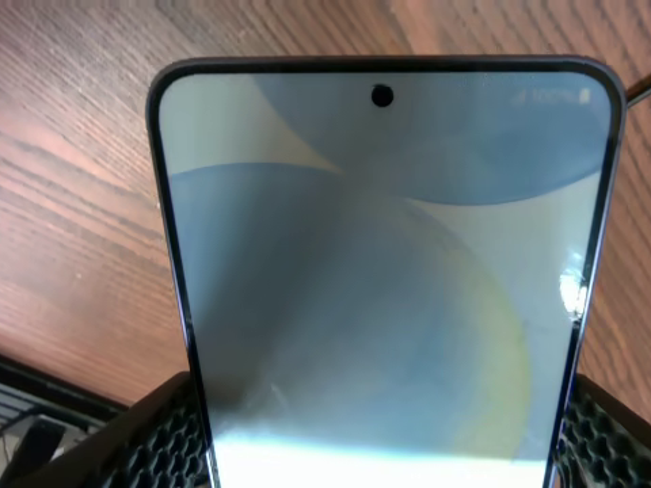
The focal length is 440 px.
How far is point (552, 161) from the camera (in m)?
0.070
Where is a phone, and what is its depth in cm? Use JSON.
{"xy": [381, 258], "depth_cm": 7.7}
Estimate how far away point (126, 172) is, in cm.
21.5
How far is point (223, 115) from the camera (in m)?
0.070
